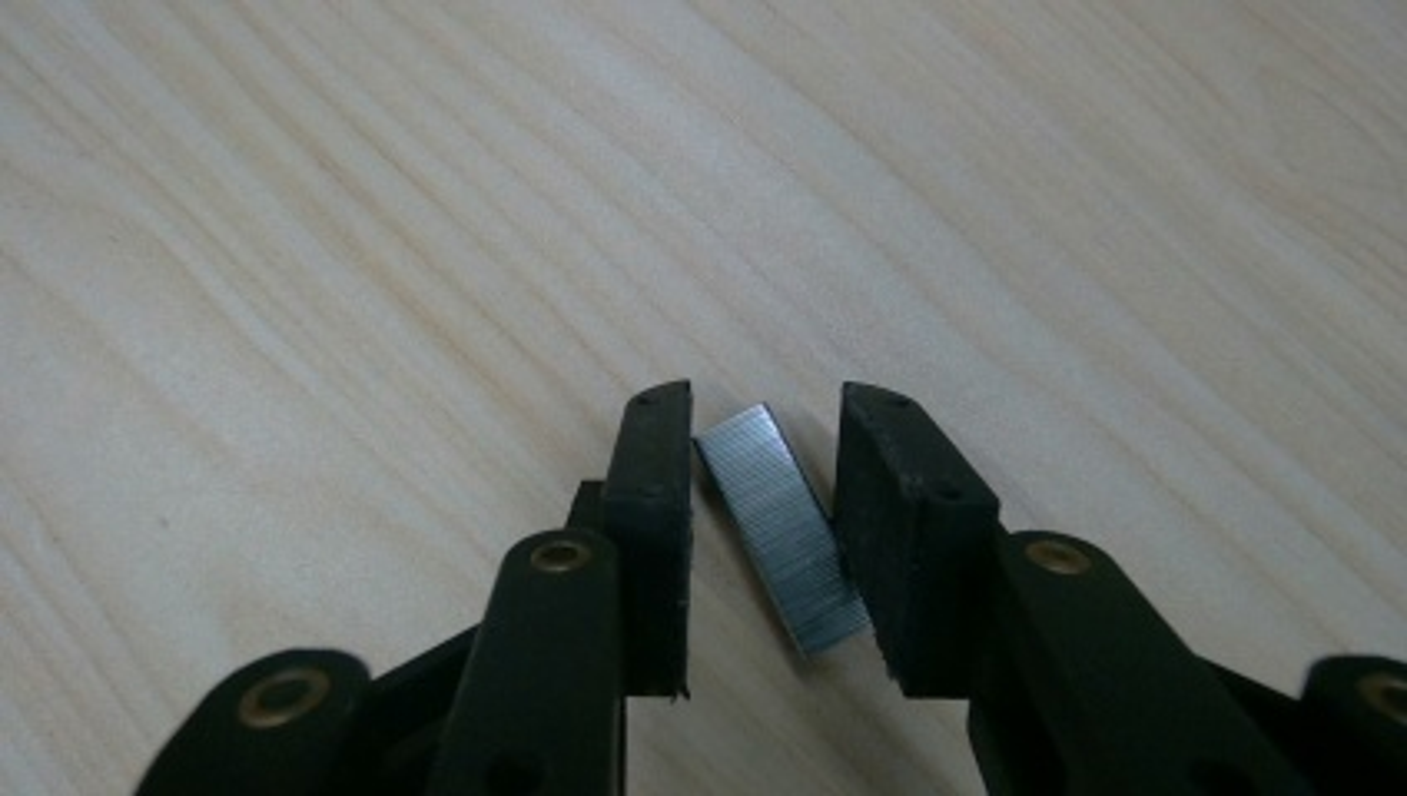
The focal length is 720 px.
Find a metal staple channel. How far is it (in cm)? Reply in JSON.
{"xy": [788, 538], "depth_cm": 8.9}
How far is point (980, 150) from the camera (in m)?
0.13
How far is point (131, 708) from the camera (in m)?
0.11
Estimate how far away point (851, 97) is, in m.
0.13
